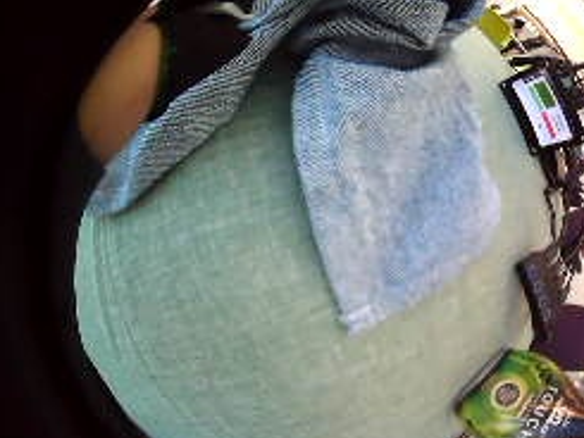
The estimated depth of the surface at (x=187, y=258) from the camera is 0.098 m.
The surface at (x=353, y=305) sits 0.090 m from the camera.
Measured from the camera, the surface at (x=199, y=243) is 0.099 m away.
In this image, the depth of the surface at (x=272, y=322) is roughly 0.095 m.
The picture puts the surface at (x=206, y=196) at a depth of 0.102 m.
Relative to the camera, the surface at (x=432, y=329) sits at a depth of 0.096 m.
